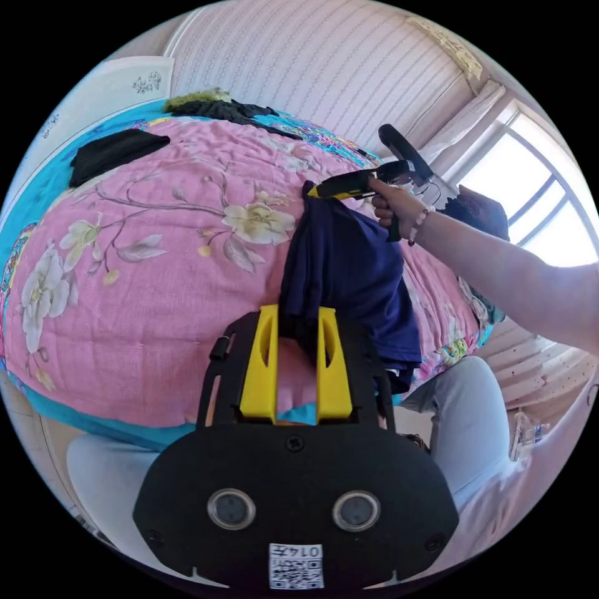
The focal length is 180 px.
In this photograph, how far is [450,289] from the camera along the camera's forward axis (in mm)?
415

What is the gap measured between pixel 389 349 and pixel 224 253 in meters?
0.22

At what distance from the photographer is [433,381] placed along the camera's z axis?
1.221ft

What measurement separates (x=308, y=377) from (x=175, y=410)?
125 millimetres

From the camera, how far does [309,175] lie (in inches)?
13.88

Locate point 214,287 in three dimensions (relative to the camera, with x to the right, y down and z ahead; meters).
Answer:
(-0.080, -0.015, 0.147)

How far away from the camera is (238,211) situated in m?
0.20

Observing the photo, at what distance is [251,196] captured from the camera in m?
0.22

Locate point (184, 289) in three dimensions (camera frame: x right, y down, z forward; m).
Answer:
(-0.104, -0.014, 0.133)

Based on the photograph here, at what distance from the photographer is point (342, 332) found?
0.320 ft

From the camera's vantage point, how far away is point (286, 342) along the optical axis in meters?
0.17

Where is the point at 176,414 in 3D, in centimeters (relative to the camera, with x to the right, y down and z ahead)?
(-10.1, 8.8, 10.2)

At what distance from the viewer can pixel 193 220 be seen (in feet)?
0.53

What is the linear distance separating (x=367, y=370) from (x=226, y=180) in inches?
11.25

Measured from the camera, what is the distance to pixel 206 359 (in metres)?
0.12

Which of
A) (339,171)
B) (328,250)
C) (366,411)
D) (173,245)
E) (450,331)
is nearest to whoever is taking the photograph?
(366,411)

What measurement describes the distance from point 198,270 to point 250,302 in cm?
5.9

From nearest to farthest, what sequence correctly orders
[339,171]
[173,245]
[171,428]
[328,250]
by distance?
1. [171,428]
2. [173,245]
3. [328,250]
4. [339,171]

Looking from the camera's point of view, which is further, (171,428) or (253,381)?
(171,428)

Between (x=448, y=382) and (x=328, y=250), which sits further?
(x=448, y=382)

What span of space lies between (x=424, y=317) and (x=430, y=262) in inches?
9.58

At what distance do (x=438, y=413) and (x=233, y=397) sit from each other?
0.46 m

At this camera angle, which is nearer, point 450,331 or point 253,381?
point 253,381
